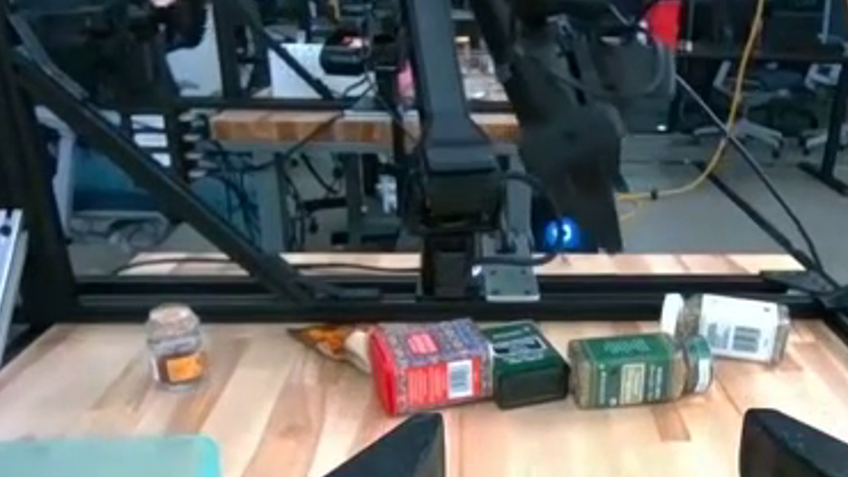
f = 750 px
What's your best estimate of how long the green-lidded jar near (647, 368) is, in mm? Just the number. 109
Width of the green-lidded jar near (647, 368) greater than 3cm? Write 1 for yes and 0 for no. 1
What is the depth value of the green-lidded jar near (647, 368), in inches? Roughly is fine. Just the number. 22
